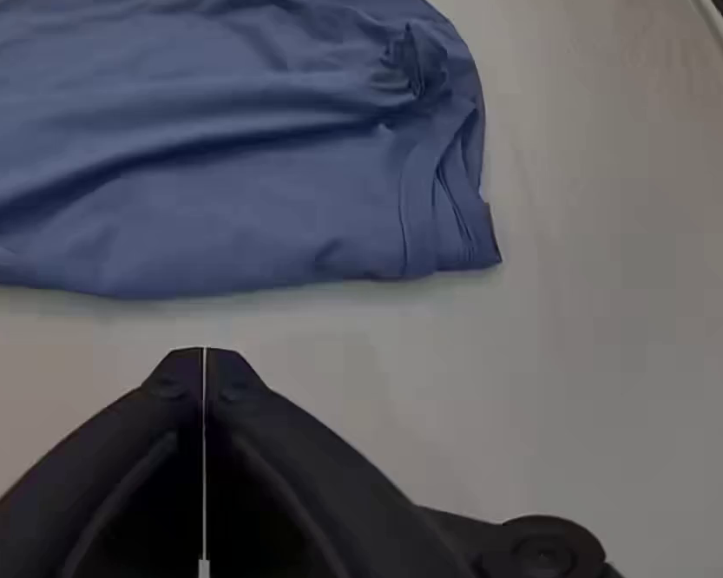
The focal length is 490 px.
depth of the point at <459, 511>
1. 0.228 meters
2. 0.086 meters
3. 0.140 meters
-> 1
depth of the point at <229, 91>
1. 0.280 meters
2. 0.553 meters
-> 1
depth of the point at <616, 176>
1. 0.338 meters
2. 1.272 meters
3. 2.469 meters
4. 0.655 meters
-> 1
